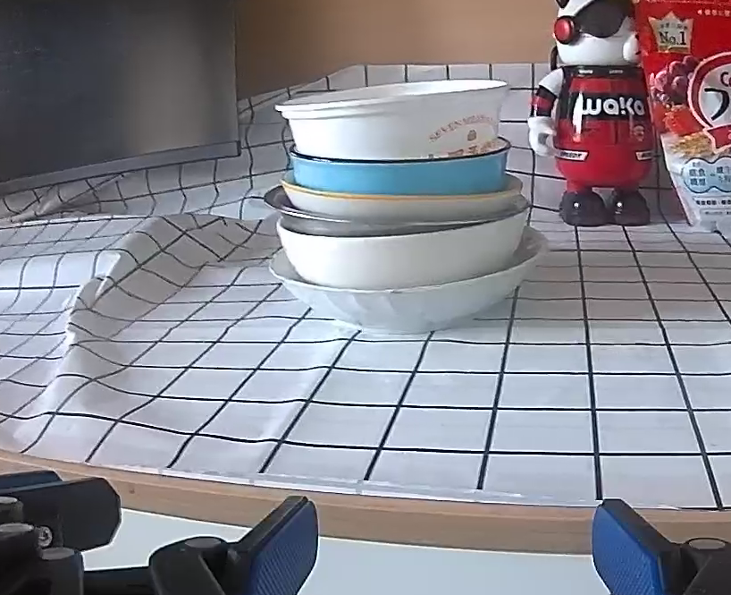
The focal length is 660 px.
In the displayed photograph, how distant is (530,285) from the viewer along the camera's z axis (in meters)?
0.484

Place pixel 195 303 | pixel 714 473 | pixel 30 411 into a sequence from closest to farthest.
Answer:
pixel 714 473, pixel 30 411, pixel 195 303

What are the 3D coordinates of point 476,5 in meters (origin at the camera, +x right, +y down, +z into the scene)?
(0.119, -0.337, 0.711)

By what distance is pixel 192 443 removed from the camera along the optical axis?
0.319 meters

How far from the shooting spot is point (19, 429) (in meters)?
0.352

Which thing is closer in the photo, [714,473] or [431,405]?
[714,473]

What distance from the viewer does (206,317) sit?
494 mm

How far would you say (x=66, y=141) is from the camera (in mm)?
776

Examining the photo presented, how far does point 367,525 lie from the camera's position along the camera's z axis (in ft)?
0.857

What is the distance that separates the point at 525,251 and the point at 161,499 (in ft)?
0.894

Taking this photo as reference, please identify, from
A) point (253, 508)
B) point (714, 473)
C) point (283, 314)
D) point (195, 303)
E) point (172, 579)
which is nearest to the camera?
point (172, 579)

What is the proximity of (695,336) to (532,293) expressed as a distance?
0.132m

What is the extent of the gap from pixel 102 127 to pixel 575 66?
1.789ft

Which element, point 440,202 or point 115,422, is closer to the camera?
point 115,422

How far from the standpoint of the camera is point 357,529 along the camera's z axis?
263 mm

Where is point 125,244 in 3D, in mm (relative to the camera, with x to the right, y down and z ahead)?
(-225, -51, 597)

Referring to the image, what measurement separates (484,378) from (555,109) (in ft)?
1.232

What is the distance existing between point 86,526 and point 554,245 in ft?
1.677

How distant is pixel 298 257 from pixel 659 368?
227 mm

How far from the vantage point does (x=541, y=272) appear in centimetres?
51.4

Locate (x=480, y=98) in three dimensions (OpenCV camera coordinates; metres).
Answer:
(0.063, -0.115, 0.368)

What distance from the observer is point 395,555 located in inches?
10.04

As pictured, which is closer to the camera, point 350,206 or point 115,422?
point 115,422
